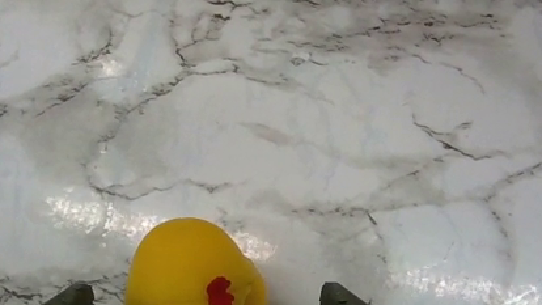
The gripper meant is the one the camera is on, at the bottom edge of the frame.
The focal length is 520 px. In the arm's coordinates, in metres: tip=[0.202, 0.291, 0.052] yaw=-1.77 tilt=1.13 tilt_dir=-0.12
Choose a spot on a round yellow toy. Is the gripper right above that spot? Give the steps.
Round yellow toy: pixel (194, 292)
Spot straight below the gripper: (205, 298)
Offset right in the image ≈ 0.000 m
Offset up in the image ≈ -0.001 m
Image right, in the arm's axes = (cos(yaw), sin(yaw)) = (cos(-1.77), sin(-1.77)) = (-0.198, -0.980)
Image up, in the arm's axes = (-sin(yaw), cos(yaw)) = (0.980, -0.198)
Move = offset right × image right + offset up × image up = 0.000 × (-0.198, -0.980) + (-0.001) × (0.980, -0.198) = (-0.001, 0.000) m
New position = tip + move = (0.202, 0.291) + (-0.001, 0.000) = (0.201, 0.291) m
Distance to move = √((-0.001)² + 0.000²) = 0.001 m
Lined up (within 0.02 m)? 0.001 < 0.02, so yes
